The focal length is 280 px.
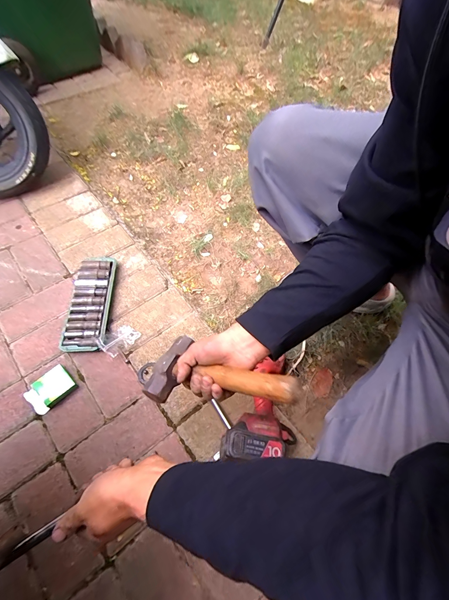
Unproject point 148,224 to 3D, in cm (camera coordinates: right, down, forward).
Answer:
(-24.9, -24.5, 90.3)

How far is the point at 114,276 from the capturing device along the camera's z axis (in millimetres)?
739

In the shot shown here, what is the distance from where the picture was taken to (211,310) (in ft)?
2.397

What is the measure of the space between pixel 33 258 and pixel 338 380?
0.869m

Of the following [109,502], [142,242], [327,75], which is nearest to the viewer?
[109,502]

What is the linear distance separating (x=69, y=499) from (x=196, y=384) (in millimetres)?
359

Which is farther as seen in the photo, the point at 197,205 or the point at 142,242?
the point at 197,205

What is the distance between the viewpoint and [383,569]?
0.516ft

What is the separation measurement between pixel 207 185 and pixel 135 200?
25.6 centimetres

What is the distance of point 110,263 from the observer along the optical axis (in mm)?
759

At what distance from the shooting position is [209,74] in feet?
4.711

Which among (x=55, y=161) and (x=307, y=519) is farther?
(x=55, y=161)

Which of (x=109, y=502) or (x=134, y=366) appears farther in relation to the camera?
(x=134, y=366)

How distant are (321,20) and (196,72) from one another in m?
1.352

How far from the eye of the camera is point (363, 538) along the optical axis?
0.566 ft

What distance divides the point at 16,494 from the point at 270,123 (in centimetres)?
77.0

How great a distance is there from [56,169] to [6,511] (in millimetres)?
995

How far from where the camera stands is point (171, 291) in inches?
29.59

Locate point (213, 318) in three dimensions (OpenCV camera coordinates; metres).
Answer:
(-0.027, 0.048, 0.717)

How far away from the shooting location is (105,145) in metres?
1.080

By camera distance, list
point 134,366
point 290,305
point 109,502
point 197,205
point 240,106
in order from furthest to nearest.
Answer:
point 240,106
point 197,205
point 134,366
point 290,305
point 109,502

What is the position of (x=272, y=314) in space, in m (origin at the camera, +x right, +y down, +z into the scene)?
(0.069, 0.021, 0.393)

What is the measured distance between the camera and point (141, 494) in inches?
10.98
